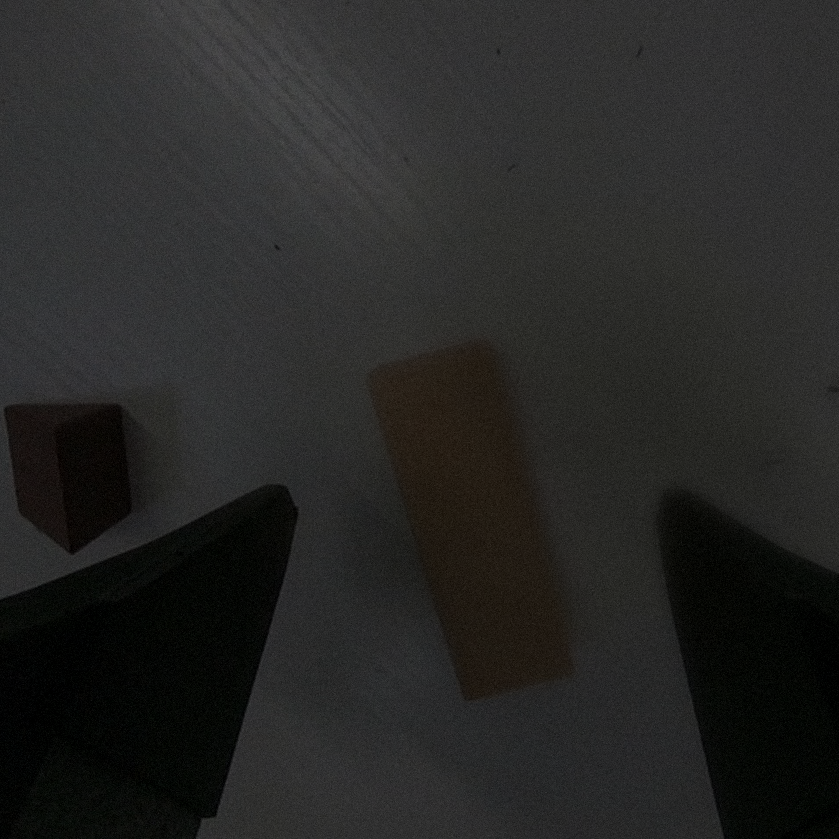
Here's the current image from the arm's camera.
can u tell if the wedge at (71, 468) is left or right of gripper left
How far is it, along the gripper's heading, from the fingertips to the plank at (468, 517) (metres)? around 0.008 m
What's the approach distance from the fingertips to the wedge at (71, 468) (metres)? around 0.008 m
